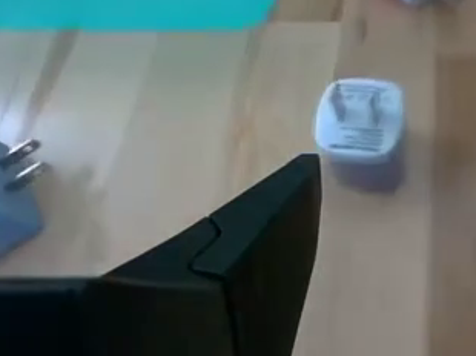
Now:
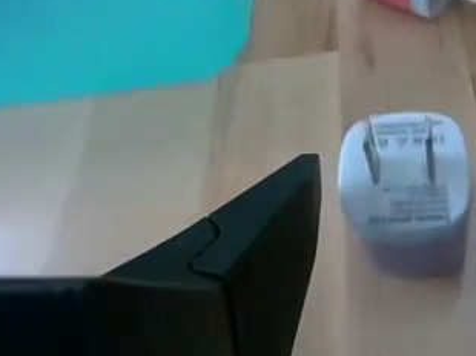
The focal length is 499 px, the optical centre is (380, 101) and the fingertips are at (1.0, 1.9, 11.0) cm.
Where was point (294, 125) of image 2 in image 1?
[298, 74]
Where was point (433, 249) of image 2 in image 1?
[371, 170]
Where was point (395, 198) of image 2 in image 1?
[347, 133]
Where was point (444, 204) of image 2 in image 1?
[378, 141]
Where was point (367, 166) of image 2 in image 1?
[334, 111]
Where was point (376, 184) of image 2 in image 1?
[340, 123]
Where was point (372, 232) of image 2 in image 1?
[330, 153]
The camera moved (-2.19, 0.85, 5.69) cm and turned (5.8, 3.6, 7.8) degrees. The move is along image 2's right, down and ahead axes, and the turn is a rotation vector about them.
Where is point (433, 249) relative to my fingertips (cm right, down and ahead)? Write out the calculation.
Match in image 1: (371, 170)
Lens distortion: small
With the camera's turn undone = (371, 170) rotated by (-5.8, -3.6, -7.8) degrees = (352, 225)
Parallax in x = 352 − 433 = -81 px
Pixels from centre = 352 − 380 = -28 px
Depth = (focal length × move right − pixels from centre × move ahead) ÷ parallax = (499 × (-2.19) − (-28) × 5.69) ÷ (-81) = (-1092.81 − (-159.32)) ÷ (-81) = -933.49 ÷ (-81) = 11.5 cm
Right of the camera = (x − centre x) × depth ÷ focal length = (433 − 380) × 11.5 ÷ 499 = 1.2 cm
Down from the camera = (y − centre y) × depth ÷ focal length = (249 − 101) × 11.5 ÷ 499 = 3.4 cm
Offset = (right, down, depth) − fingertips = (1.2, 3.4, 11.5) − (1.0, 1.9, 11.0) = (0.2, 1.5, 0.5) cm
If I closed now, would that point be between the fingertips? maybe
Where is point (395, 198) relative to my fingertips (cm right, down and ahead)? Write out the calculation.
Match in image 1: (347, 133)
Lens distortion: small
With the camera's turn undone = (347, 133) rotated by (-5.8, -3.6, -7.8) degrees = (323, 191)
Parallax in x = 323 − 395 = -72 px
Pixels from centre = 323 − 380 = -57 px
Depth = (focal length × move right − pixels from centre × move ahead) ÷ parallax = (499 × (-2.19) − (-57) × 5.69) ÷ (-72) = (-1092.81 − (-324.33)) ÷ (-72) = -768.48 ÷ (-72) = 10.7 cm
Right of the camera = (x − centre x) × depth ÷ focal length = (395 − 380) × 10.7 ÷ 499 = 0.3 cm
Down from the camera = (y − centre y) × depth ÷ focal length = (198 − 101) × 10.7 ÷ 499 = 2.1 cm
Offset = (right, down, depth) − fingertips = (0.3, 2.1, 10.7) − (1.0, 1.9, 11.0) = (-0.7, 0.2, -0.3) cm
If I closed now, would that point be between the fingertips? yes
